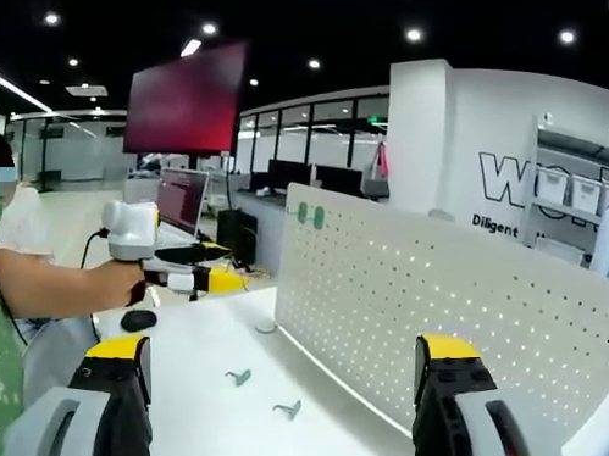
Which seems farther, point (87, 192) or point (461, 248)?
point (87, 192)

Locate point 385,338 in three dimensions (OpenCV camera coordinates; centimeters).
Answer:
(13.6, 18.2, 38.6)

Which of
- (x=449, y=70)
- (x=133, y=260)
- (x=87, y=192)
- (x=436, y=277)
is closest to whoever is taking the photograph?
(x=133, y=260)

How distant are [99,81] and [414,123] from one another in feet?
17.219

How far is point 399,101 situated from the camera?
248.5 cm

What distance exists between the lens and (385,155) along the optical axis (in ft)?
8.764

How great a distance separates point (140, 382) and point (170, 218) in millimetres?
954

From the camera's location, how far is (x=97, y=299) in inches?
9.58

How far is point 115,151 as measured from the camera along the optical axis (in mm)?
4634

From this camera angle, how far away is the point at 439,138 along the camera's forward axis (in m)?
2.197

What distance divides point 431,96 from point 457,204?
1.140m

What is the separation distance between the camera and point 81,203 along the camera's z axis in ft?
12.939

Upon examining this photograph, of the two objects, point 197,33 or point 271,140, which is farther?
point 271,140

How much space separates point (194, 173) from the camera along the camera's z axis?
33.29 inches

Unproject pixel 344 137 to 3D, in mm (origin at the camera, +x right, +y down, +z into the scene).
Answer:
(688, -1503, 4079)

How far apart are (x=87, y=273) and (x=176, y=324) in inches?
14.51

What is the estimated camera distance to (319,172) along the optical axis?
4.066 meters

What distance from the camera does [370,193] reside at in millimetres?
2689

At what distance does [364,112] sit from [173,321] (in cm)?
398.8

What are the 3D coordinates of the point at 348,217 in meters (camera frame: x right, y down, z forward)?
(0.076, -0.018, 0.440)

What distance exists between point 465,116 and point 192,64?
2.635 m

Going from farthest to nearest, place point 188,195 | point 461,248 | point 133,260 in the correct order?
point 188,195 > point 461,248 > point 133,260

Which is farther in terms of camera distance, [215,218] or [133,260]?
[215,218]
